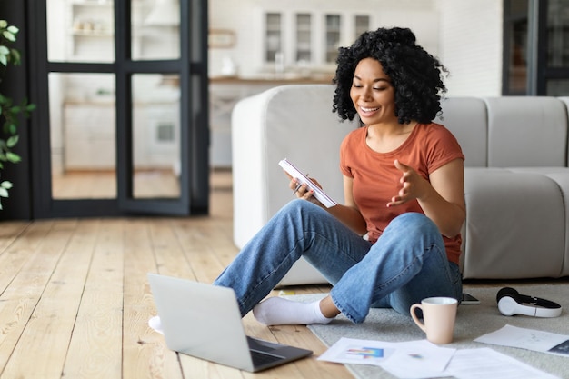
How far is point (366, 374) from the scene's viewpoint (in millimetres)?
1605

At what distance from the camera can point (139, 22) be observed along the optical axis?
4.56 m

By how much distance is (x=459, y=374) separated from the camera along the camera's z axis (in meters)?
1.59

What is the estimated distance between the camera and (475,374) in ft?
5.18

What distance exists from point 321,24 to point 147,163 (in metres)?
5.50

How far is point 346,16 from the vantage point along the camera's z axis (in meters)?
9.70

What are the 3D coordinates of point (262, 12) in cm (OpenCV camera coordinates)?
(-30, -235, 952)

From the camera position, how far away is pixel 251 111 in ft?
9.28

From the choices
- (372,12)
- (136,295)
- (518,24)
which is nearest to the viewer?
(136,295)

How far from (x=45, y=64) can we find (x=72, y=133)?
1.73 ft

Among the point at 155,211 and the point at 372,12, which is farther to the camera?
the point at 372,12

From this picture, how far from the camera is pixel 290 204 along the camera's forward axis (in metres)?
1.91

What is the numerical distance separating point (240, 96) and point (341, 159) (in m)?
6.31

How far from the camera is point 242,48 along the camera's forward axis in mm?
9633

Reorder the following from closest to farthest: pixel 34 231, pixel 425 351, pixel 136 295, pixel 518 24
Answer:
pixel 425 351, pixel 136 295, pixel 34 231, pixel 518 24

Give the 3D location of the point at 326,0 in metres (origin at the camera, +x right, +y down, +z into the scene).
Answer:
(0.57, -2.57, 9.76)

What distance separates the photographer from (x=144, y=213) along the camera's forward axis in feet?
15.1

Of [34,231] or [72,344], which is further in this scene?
[34,231]

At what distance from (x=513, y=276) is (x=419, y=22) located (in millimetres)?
7775

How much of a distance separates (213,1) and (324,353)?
8.37 m

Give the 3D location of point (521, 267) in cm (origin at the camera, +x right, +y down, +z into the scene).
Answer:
(87, 29, 262)

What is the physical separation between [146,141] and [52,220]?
78 cm
